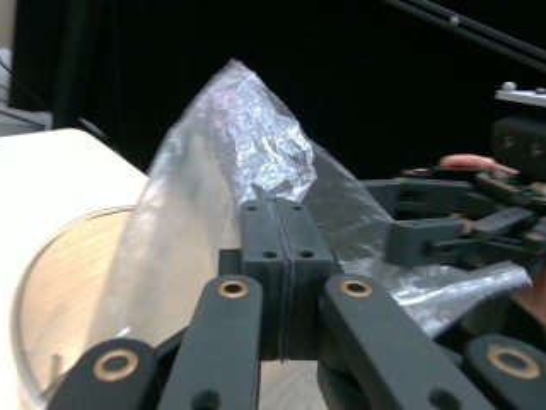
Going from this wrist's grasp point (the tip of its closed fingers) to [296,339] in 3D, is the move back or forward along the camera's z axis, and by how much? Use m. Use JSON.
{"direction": "back", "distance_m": 0.028}

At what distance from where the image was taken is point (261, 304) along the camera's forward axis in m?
0.07

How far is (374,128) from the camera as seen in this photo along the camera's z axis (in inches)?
40.88

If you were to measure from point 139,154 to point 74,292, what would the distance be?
1322mm

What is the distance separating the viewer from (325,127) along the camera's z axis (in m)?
1.09

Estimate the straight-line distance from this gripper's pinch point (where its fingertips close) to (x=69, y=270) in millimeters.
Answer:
152

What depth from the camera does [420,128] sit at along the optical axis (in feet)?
3.26

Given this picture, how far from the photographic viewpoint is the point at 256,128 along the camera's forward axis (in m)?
0.15

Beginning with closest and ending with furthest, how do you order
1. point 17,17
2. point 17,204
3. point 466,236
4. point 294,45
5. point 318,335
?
point 318,335 → point 466,236 → point 17,204 → point 294,45 → point 17,17

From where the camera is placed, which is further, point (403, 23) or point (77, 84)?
point (77, 84)

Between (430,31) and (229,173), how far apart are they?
965 millimetres

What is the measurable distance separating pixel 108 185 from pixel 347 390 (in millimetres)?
499

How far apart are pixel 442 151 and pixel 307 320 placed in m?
1.01

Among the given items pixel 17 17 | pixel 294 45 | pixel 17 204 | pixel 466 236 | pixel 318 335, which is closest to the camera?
pixel 318 335

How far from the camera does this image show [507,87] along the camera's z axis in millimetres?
234

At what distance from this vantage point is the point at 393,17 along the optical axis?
3.098 ft

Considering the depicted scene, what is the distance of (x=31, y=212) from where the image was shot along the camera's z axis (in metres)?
0.40

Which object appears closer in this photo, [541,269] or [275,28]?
[541,269]

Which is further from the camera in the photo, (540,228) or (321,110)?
(321,110)

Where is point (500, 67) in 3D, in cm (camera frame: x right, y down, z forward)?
(51.7, -31.4, 88.6)

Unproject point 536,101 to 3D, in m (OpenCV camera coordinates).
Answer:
(0.149, -0.059, 0.222)

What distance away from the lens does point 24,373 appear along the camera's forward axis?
0.13 m

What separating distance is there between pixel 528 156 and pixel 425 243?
96mm

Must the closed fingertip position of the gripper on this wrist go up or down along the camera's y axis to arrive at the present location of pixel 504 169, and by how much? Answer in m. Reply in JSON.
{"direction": "up", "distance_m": 0.030}

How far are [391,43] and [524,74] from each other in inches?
11.83

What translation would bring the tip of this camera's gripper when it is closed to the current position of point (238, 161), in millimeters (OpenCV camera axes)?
(-14, -23, 25)

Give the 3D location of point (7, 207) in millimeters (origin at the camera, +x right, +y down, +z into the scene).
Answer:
(-296, 3, 385)
